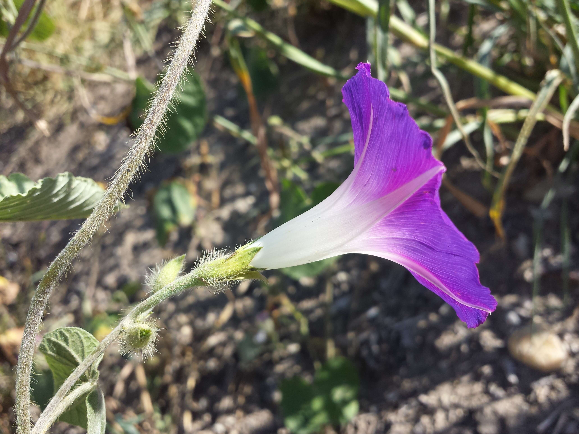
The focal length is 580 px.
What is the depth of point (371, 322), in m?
0.201
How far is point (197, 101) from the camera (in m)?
0.189
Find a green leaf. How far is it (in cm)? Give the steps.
Position in the image: (67, 360)
Opposite edges: (64, 327), (81, 426)
Apparent span = √((81 - 64)² + (426 - 327)²) = 100 px
True span ≈ 1.9 cm
Depth = focal length · true span / apparent span = 580 · 1.9 / 100 = 11.0 cm
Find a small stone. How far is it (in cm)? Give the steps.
Position in the image: (538, 349)
Opposite edges: (508, 340), (567, 358)
Apparent span = √((567 - 508)² + (358 - 340)²) = 62 px
True span ≈ 1.8 cm
Depth = focal length · true span / apparent span = 580 · 1.8 / 62 = 16.8 cm
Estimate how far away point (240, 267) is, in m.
0.105
